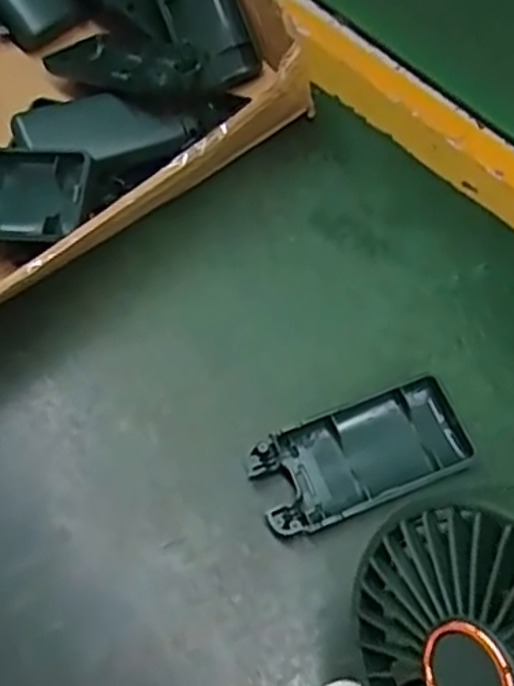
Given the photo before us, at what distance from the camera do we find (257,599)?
340 millimetres

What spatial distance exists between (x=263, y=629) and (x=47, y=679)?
88 mm

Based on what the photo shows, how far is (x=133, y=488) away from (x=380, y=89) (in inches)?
10.19

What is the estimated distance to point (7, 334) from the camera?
388 millimetres

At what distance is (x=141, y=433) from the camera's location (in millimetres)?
367

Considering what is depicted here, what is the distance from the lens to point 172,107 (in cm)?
40.3

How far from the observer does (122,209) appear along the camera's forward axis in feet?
1.188

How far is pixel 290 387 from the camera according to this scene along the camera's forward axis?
0.375 meters

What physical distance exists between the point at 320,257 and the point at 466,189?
3.58 inches

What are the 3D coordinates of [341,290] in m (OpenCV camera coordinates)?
(0.042, -0.026, 0.396)

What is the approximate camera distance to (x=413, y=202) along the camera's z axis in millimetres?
420

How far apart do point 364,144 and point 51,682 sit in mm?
301

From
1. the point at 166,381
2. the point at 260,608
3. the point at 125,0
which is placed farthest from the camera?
the point at 125,0

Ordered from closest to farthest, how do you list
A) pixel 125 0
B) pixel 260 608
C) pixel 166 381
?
pixel 260 608
pixel 166 381
pixel 125 0

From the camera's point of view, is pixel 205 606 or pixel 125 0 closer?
pixel 205 606

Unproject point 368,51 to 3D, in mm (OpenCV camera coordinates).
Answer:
(65, -171, 459)

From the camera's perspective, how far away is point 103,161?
15.63 inches

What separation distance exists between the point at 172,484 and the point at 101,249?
12.4 centimetres

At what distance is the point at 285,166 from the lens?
0.427 meters

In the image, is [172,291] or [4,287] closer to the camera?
[4,287]

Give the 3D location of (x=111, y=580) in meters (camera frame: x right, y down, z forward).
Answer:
(-0.060, 0.098, 0.344)

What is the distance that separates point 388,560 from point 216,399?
0.150 metres

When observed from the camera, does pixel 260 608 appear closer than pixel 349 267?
Yes
